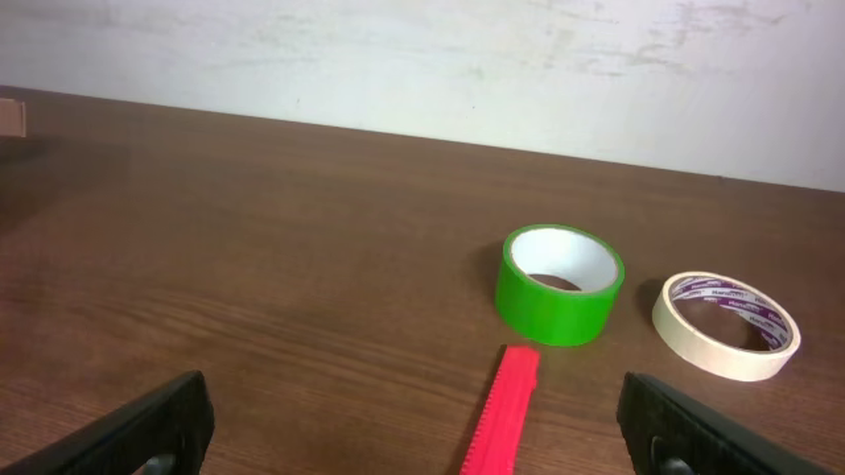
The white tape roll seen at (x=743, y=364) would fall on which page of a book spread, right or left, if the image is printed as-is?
right
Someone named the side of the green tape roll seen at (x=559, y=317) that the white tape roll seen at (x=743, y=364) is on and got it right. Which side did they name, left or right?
right
